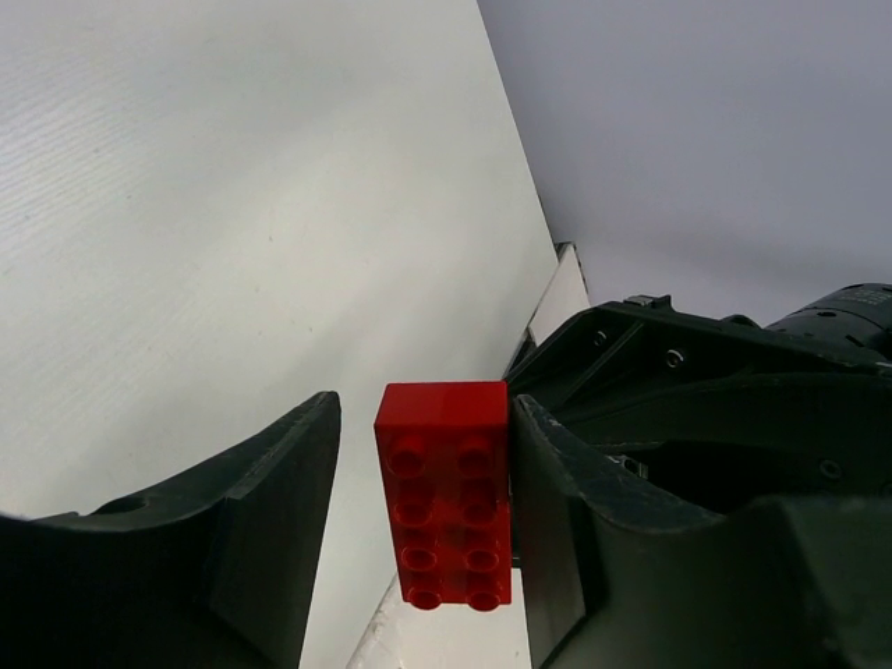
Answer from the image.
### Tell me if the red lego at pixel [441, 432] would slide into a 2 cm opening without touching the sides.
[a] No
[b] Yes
a

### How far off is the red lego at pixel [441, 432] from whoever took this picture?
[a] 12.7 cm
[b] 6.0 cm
a

